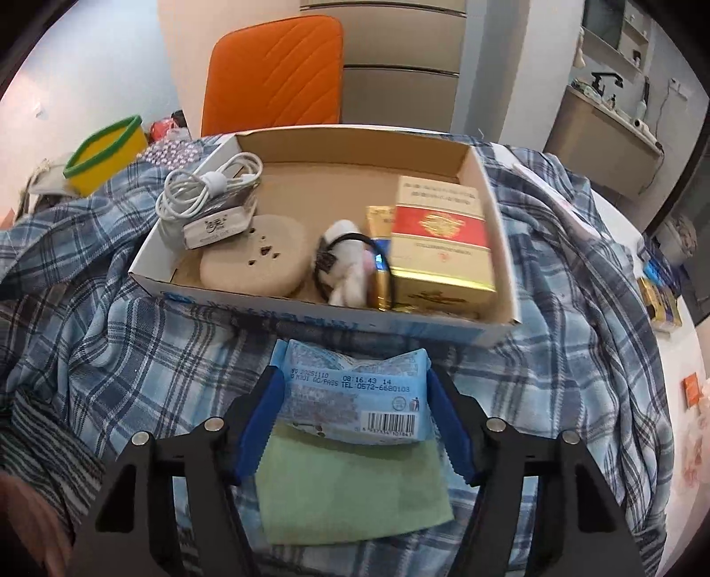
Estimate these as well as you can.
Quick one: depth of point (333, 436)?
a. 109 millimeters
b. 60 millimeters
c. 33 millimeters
a

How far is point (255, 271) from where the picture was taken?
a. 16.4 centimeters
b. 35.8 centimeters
a

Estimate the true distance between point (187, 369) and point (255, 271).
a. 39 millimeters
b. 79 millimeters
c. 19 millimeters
b

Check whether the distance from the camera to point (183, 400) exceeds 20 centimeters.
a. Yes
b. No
b

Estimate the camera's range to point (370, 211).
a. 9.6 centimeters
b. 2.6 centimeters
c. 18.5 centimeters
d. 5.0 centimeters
c

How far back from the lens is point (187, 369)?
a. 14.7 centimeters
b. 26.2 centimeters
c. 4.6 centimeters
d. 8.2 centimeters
a

